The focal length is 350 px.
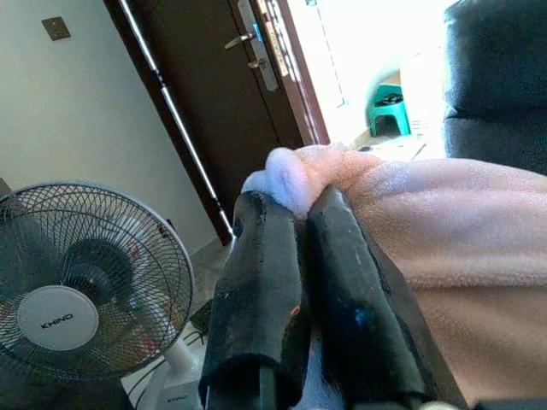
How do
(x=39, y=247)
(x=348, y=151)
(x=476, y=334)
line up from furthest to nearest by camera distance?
(x=39, y=247) > (x=348, y=151) > (x=476, y=334)

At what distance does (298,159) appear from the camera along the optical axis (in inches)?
3.50

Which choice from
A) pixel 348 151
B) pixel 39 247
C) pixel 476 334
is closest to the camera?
pixel 476 334

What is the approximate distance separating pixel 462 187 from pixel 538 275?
30 millimetres

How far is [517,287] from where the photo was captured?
83mm

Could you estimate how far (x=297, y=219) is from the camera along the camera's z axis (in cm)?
7.8

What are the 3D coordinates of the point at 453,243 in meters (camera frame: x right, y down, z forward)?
(0.047, 0.012, 0.089)

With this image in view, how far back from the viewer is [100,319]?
479 millimetres

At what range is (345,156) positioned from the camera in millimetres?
100

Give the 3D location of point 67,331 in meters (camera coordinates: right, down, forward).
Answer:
(-0.283, 0.184, 0.464)

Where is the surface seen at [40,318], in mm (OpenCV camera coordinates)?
(-313, 162, 455)

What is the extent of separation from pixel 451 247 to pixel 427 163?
0.026 m

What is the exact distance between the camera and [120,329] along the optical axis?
1.654ft

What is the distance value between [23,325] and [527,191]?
56.7cm

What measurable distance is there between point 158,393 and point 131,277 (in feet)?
1.389

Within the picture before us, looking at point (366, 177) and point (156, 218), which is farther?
point (156, 218)

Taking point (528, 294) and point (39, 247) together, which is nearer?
point (528, 294)

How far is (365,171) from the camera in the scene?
0.102m

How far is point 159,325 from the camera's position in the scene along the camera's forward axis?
20.69 inches

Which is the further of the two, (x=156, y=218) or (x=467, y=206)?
(x=156, y=218)

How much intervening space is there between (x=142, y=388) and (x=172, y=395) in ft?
0.468

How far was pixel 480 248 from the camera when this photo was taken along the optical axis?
0.286 ft

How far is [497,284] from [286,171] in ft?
0.193
